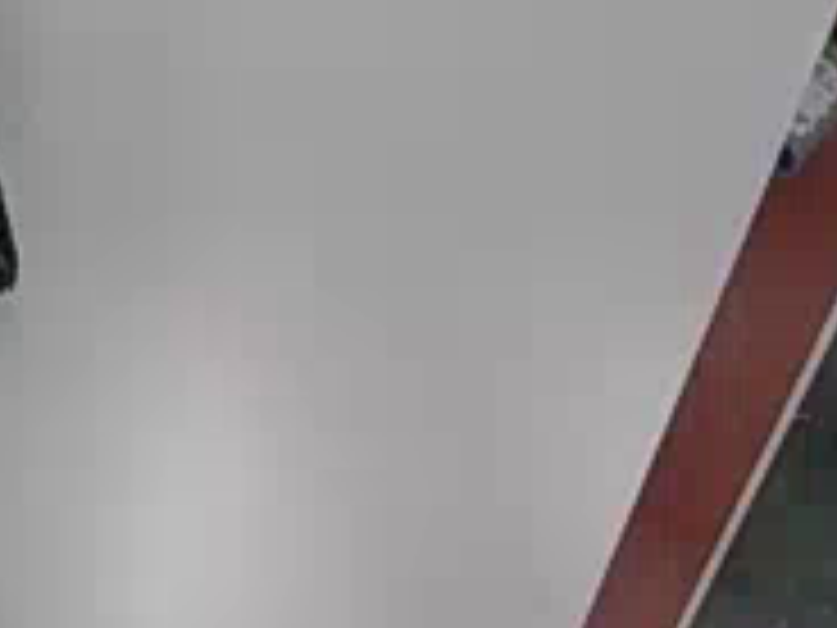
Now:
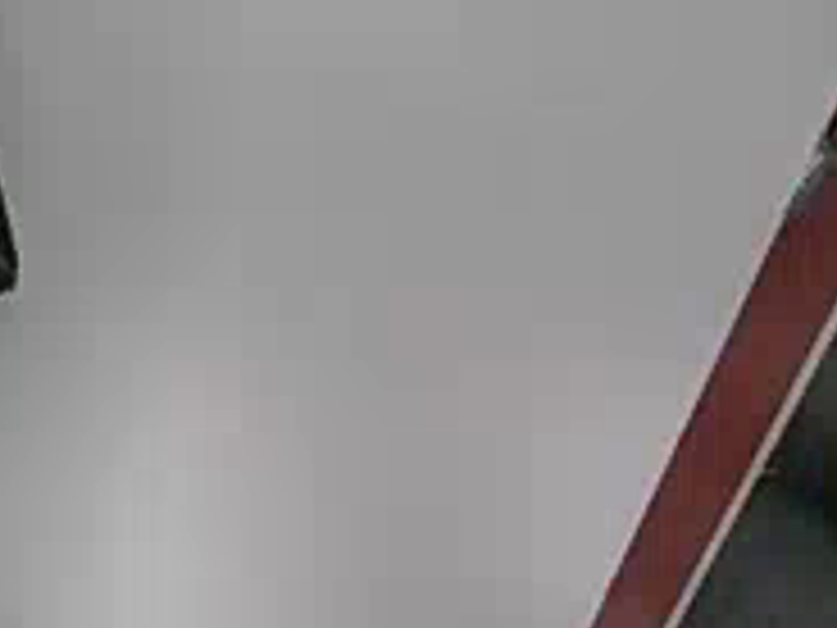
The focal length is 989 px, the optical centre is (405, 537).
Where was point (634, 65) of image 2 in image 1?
out of view
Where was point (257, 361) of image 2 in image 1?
[258, 192]
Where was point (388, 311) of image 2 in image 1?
[395, 145]
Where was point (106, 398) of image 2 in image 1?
[101, 220]
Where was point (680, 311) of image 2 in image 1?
[704, 172]
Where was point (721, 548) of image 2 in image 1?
[754, 497]
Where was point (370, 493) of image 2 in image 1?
[386, 354]
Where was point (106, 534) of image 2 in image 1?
[110, 378]
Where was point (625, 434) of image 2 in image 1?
[651, 309]
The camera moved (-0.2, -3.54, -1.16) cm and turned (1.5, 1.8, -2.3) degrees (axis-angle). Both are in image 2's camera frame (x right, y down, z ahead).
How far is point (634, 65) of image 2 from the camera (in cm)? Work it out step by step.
Match in image 1: out of view, so can't triangulate
Estimated depth ≈ 30.0 cm
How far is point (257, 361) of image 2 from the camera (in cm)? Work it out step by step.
Match in image 1: (258, 192)
Lens distortion: small
Corrected for the turn = (258, 192) rotated by (-1.5, -1.8, 2.3) degrees = (241, 213)
Disparity in y = 213 - 361 = -148 px
Pixels from centre = 213 - 537 = -324 px
Depth = (focal length * move down - pixels from centre * move ahead) / disparity = (989 * (-3.54) - (-324) * (-1.16)) / (-148) = (-3501.06 - 375.84) / (-148) = -3876.9 / (-148) = 26.2 cm
